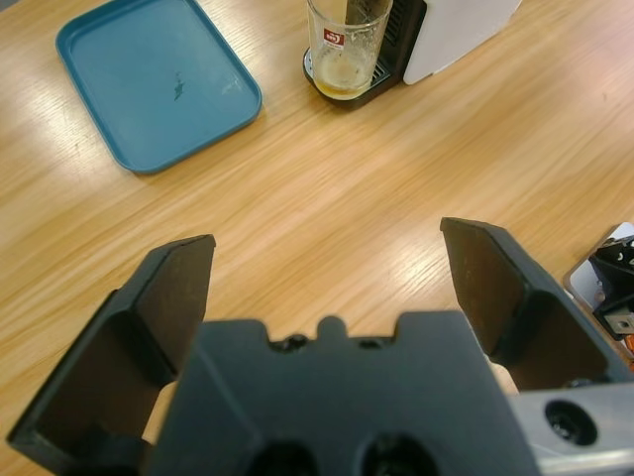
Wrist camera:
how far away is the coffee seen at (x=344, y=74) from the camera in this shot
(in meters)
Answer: Depth: 0.285 m.
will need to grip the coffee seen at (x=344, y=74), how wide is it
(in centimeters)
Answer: My estimate is 5.7 cm.
